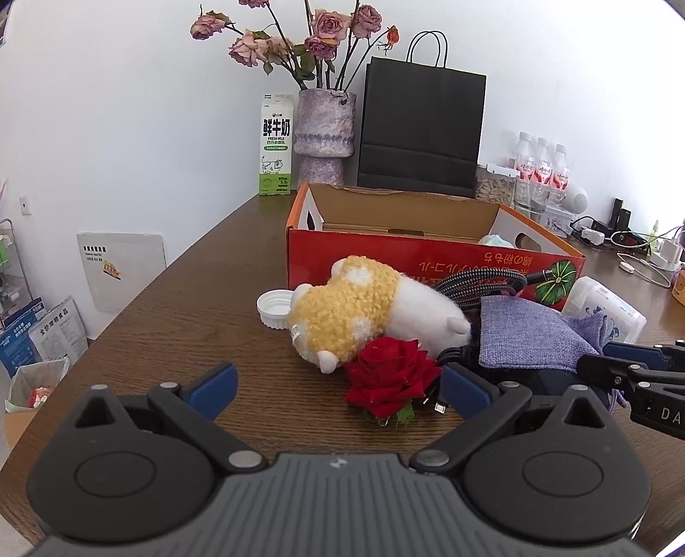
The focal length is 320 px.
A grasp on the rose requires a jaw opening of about 5.6 centimeters.
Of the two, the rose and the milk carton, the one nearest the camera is the rose.
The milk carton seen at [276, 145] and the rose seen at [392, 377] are 61.8 centimeters apart.
